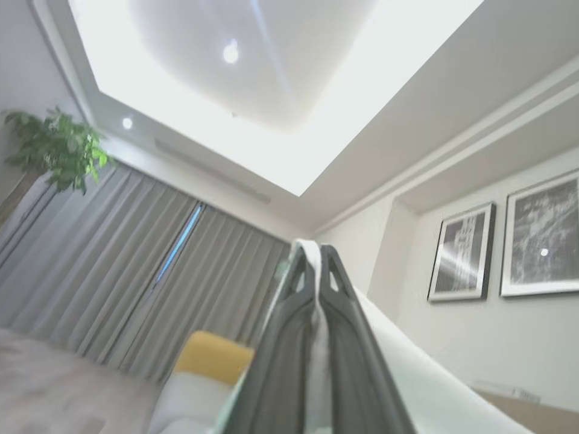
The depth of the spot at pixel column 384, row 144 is 2.260 meters.
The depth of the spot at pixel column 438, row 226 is 2.058 meters.
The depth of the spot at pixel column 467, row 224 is 1.770 meters.
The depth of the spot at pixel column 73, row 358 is 2.741 meters.
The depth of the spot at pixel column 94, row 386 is 2.280 meters.
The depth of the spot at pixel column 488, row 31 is 1.382 meters.
